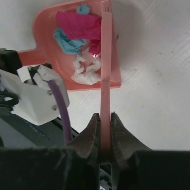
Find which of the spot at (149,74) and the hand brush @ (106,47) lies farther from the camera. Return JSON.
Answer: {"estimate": "spot at (149,74)"}
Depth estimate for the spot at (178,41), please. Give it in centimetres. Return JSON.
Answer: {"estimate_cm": 23.1}
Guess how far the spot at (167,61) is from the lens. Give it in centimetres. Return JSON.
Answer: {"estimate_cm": 25.0}
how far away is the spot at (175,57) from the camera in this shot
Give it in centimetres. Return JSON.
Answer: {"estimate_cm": 24.3}
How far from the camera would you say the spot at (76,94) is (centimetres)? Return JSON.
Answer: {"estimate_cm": 35.4}
